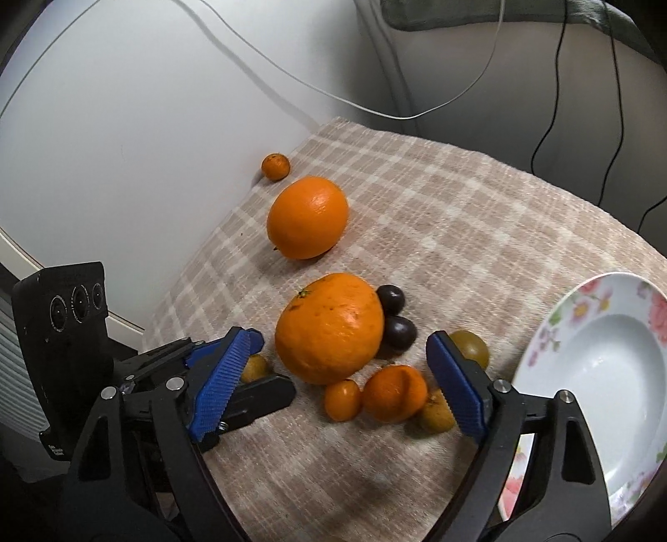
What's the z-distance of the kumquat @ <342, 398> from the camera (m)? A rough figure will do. 0.14
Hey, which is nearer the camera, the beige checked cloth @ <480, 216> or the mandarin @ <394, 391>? mandarin
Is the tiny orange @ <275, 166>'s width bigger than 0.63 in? yep
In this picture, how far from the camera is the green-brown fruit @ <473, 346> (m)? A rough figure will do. 0.12
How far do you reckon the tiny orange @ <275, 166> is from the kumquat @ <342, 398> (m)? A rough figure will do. 0.28
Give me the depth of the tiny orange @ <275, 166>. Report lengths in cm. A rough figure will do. 31
